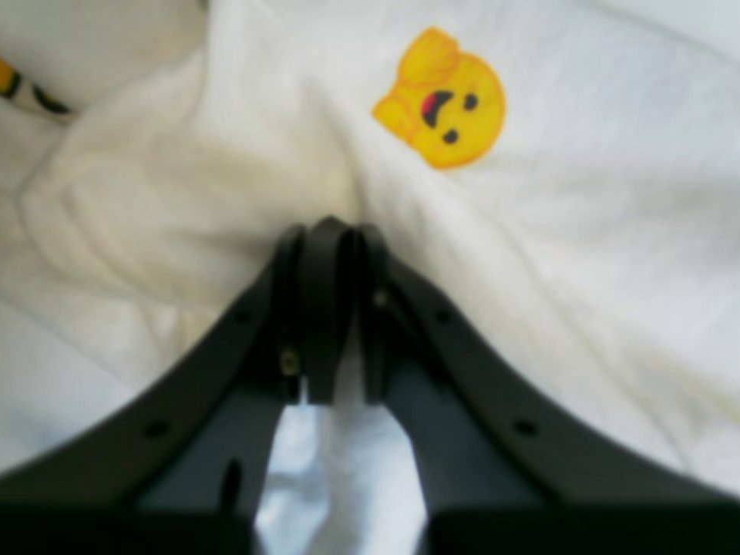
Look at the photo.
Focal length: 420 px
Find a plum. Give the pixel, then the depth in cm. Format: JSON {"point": null, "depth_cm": null}
